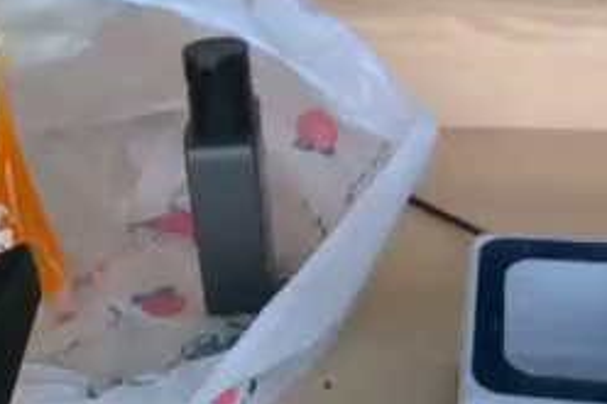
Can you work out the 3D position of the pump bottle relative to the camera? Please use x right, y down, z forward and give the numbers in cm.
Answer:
(-3.4, -5.3, 39.6)
